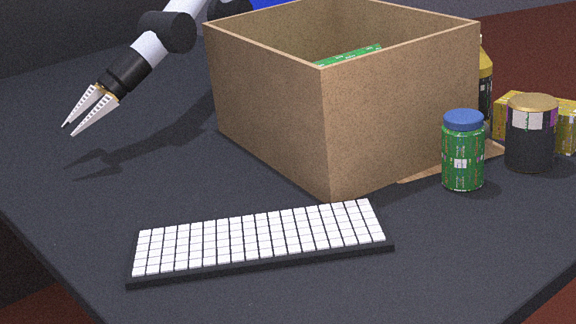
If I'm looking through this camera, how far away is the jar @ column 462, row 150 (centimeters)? It's roughly 94.1 centimeters from the lens.
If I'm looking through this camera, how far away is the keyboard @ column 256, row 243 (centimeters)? It's roughly 88.5 centimeters from the lens.
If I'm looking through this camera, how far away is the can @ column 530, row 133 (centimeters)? It's roughly 97.5 centimeters from the lens.
